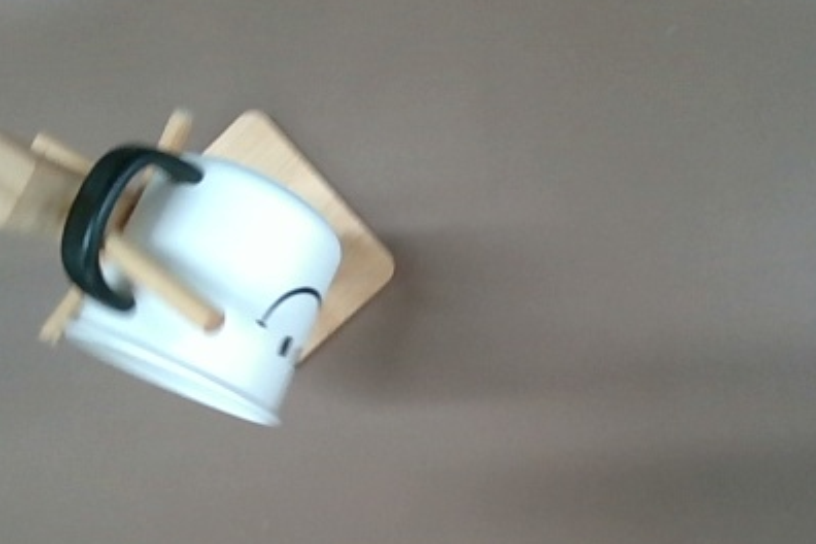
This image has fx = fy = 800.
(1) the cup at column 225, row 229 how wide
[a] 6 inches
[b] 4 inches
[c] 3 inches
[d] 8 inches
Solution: b
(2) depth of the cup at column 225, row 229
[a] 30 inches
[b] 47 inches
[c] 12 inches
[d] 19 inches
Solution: c
